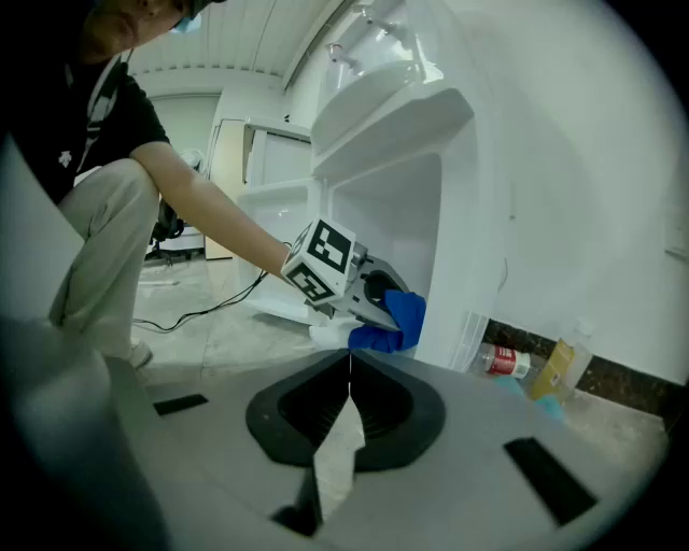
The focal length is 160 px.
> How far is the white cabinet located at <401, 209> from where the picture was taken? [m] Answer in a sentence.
In camera coordinates, the white cabinet located at <401, 209> has a depth of 0.343 m.
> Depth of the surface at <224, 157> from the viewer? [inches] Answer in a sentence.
Along the camera's viewing axis, the surface at <224, 157> is 51.9 in out.
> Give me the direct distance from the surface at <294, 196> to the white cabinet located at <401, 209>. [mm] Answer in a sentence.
The Euclidean distance from the surface at <294, 196> to the white cabinet located at <401, 209> measures 250 mm.
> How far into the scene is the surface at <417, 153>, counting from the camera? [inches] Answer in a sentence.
The camera is separated from the surface at <417, 153> by 5.7 in.
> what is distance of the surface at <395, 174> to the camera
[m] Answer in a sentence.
Along the camera's viewing axis, the surface at <395, 174> is 0.202 m out.
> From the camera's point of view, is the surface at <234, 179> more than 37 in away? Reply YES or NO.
YES
